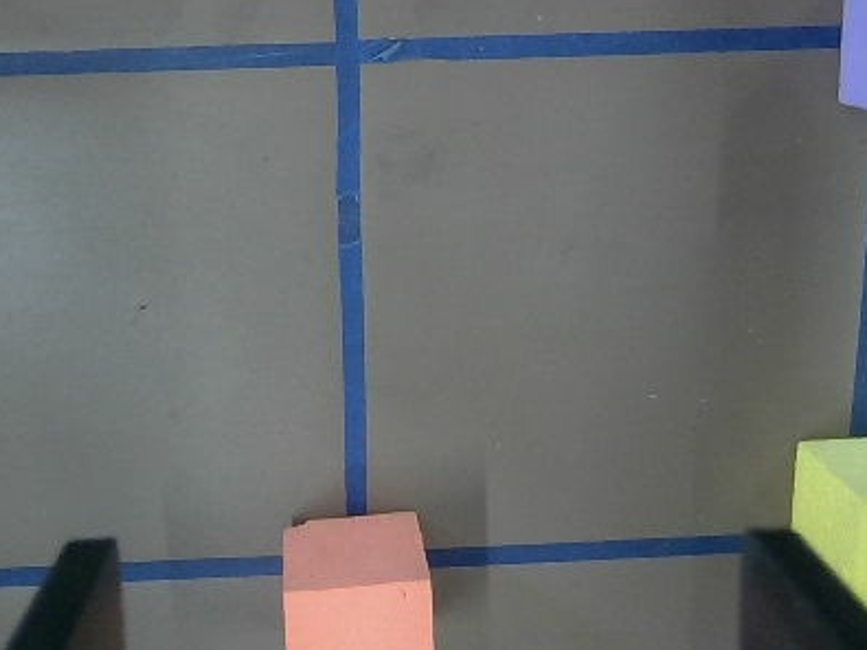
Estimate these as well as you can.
In the photo, does the block at <356, 585> appear to the left of the hand?
(A) No
(B) Yes
B
How far past the fingertips, in the pointing direction, is the block at <356, 585>?
(A) 24.3 centimeters
(B) 3.4 centimeters
(C) 12.6 centimeters
(D) 6.6 centimeters
A
I'd like to know the vertical offset, gripper frame, from my fingers' line to the block at <356, 585>.
(A) 12.9 centimeters up
(B) 12.9 centimeters down
B
